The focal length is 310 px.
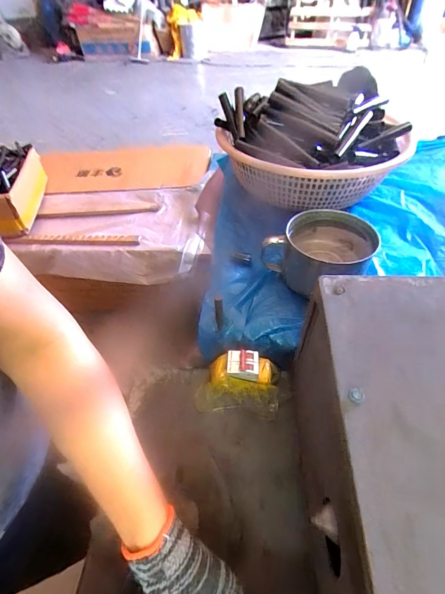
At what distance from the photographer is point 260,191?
67.3 cm

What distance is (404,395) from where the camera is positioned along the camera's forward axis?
23.8 cm

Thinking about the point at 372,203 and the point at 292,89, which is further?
the point at 372,203

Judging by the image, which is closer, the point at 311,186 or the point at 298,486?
the point at 298,486

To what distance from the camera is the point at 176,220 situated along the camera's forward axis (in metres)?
1.292

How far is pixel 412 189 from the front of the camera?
0.703m

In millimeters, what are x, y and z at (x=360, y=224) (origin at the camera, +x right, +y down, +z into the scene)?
(230, -121, 512)

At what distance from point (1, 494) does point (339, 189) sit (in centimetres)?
65.7

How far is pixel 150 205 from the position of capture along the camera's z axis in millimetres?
1402

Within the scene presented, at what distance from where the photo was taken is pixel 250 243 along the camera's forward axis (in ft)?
2.016

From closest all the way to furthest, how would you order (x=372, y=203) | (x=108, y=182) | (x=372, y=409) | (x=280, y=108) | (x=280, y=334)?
(x=372, y=409) → (x=280, y=334) → (x=280, y=108) → (x=372, y=203) → (x=108, y=182)

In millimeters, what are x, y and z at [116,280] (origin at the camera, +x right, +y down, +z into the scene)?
(-429, -67, 1244)

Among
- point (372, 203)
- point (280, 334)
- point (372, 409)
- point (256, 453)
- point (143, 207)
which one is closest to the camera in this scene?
point (372, 409)

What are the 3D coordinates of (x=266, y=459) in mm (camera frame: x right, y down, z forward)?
(59, 217, 412)

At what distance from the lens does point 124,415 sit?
30.3cm

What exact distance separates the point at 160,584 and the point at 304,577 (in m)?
0.183

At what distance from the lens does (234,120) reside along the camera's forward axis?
2.099ft

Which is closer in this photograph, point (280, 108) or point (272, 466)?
point (272, 466)

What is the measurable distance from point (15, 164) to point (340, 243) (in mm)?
1498

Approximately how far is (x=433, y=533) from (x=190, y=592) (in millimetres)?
196

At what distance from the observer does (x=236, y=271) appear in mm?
577

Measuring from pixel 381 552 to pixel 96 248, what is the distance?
4.087 feet

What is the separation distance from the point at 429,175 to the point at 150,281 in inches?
36.85
